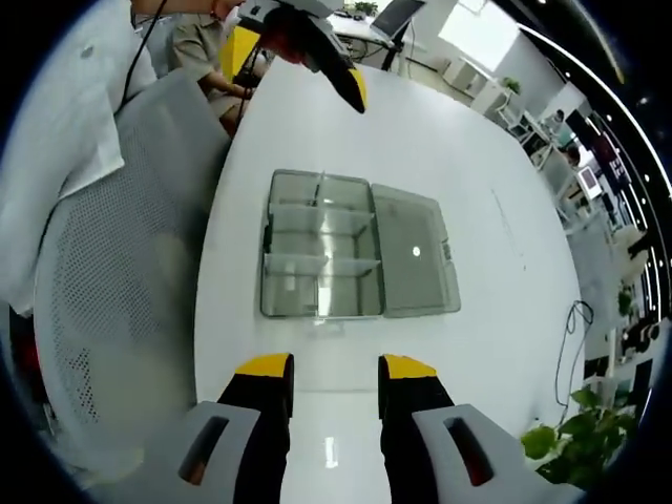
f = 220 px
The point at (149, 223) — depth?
0.172 m.
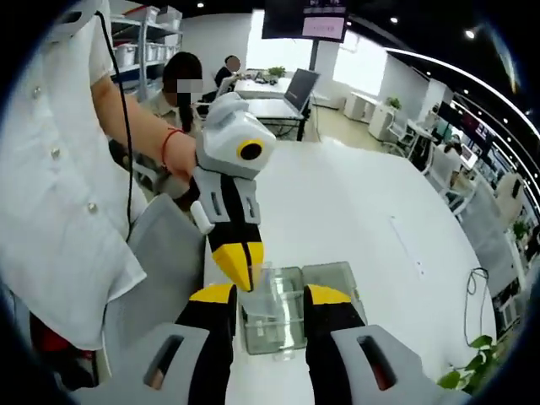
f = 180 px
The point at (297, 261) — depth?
0.388 m.
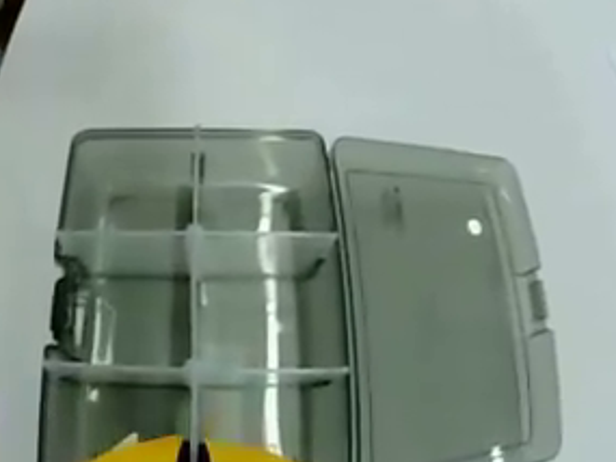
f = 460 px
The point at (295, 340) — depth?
0.212 m.
